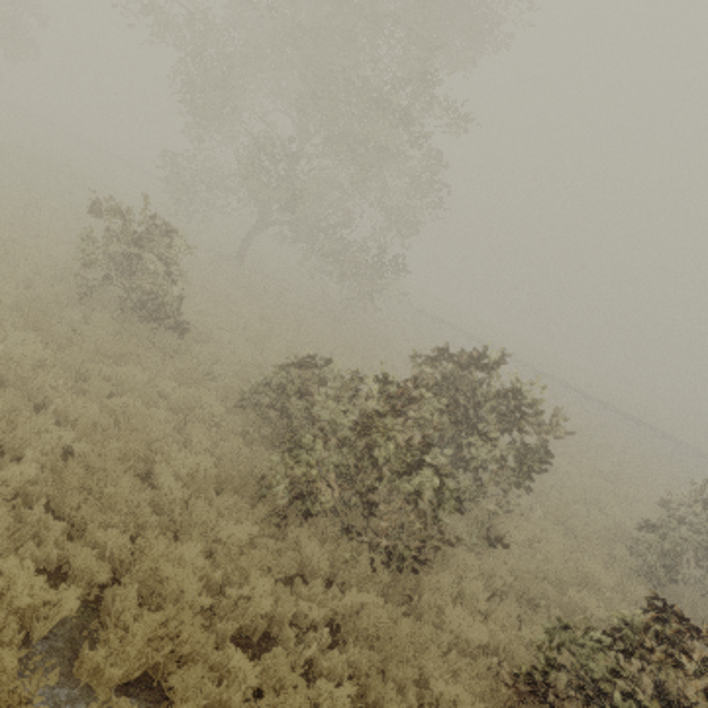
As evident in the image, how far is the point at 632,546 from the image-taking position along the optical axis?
49.6ft

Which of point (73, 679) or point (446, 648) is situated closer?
point (73, 679)

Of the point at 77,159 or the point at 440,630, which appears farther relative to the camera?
the point at 77,159

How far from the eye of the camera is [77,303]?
1420cm

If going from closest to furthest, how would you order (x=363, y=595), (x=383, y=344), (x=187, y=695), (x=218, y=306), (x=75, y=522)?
(x=187, y=695) → (x=75, y=522) → (x=363, y=595) → (x=218, y=306) → (x=383, y=344)

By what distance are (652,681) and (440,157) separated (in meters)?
23.3

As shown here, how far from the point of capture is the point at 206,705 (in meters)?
5.96

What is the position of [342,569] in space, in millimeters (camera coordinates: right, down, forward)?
(-213, 3035, 9077)

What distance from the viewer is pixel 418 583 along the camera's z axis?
9.77 m

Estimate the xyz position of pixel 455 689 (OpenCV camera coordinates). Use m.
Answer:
(1.07, 3.64, 7.18)

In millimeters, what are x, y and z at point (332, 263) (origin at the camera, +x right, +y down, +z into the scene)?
(-976, -3726, 25377)

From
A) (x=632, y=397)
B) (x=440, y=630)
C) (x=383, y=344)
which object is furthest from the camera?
(x=632, y=397)

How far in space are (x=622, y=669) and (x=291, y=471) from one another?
4.56m

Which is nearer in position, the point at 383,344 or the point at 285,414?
the point at 285,414

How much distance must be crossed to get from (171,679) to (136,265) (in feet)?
33.5

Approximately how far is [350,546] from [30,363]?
5525 millimetres

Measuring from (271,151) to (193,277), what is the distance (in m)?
5.89

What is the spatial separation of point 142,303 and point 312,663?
986cm

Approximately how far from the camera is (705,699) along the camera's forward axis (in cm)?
637

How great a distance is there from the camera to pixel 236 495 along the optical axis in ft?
30.5
